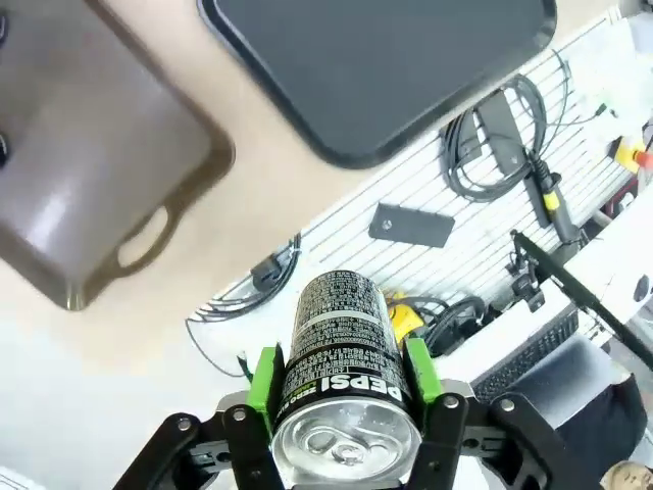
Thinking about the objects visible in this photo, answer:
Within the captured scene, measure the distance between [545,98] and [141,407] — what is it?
3.271 ft

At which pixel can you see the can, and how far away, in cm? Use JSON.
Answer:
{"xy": [342, 352], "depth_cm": 11.9}

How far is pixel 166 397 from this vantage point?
2.193 ft

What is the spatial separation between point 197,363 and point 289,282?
24.9 cm

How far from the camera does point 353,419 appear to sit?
10.1 centimetres

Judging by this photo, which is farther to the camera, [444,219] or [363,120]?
[444,219]

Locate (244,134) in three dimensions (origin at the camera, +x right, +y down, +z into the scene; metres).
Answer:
(-0.085, -0.122, 0.327)

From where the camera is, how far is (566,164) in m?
0.646

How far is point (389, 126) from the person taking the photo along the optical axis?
14.20 inches

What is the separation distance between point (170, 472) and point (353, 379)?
0.059 metres

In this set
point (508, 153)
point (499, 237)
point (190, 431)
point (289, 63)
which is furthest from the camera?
point (499, 237)

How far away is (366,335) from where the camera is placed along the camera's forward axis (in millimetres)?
129

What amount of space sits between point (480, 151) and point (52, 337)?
2.304 feet

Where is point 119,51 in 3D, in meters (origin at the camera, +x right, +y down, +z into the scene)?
(-0.186, -0.185, 0.246)

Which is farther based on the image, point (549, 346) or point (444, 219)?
point (549, 346)

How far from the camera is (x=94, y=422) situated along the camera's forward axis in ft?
1.861

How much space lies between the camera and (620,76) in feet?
1.737

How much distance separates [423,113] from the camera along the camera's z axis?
36.1cm
